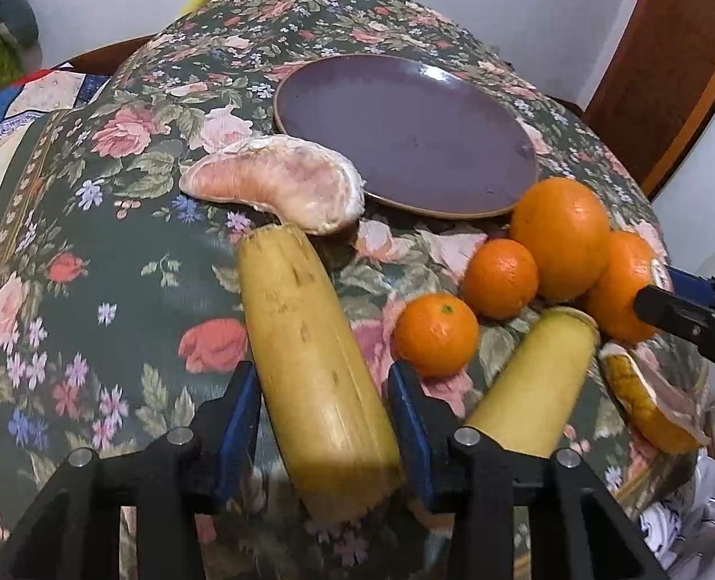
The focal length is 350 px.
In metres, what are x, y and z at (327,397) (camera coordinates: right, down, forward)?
(-0.008, 0.030, 0.094)

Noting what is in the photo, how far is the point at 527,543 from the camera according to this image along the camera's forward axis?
101 millimetres

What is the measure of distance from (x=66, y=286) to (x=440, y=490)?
0.167m

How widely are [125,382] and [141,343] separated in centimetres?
1.7

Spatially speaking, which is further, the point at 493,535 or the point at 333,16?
the point at 333,16

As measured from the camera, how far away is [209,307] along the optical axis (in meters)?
0.134

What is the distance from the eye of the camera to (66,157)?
167mm

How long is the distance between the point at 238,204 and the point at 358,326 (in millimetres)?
88

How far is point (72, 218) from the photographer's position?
0.138 m

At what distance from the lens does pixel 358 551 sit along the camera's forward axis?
3.74 inches

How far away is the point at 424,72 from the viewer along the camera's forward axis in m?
0.266

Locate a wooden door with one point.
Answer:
(669, 51)

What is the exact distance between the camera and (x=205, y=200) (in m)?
0.165

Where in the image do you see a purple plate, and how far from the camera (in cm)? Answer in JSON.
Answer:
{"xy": [407, 136], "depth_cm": 22.7}

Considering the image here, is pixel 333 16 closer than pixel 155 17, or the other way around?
pixel 333 16

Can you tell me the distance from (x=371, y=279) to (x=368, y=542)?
0.111 m

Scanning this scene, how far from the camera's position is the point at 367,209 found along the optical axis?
0.187 m

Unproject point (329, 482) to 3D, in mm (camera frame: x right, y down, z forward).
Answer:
(-7, 53, 85)

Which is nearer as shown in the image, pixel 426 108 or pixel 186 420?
pixel 186 420
